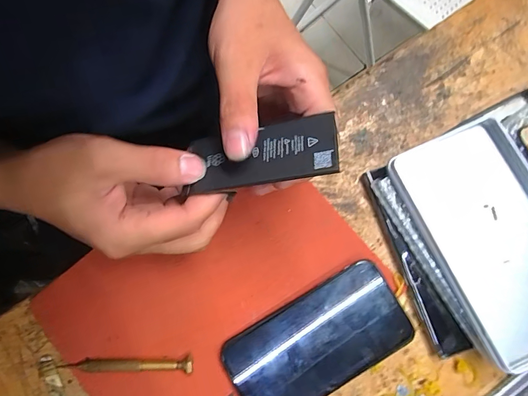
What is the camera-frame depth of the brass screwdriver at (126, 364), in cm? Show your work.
Edge pixels: (60, 364), (193, 364)
Physical size parallel to the image plane ≈ 10.8 cm
Apparent size = 193 − 60 = 133 px
Focal length ≈ 360 px
Distance from the camera = focal length × physical size ÷ apparent size = 360 × 10.8 ÷ 133 = 29.2 cm
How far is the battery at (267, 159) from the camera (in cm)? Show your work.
Edge pixels: (183, 188), (339, 159)
Physical size parallel to the image plane ≈ 10.0 cm
Apparent size = √((339 − 183)² + (188 − 159)²) = 159 px
Distance from the camera = focal length × physical size ÷ apparent size = 360 × 10.0 ÷ 159 = 22.6 cm
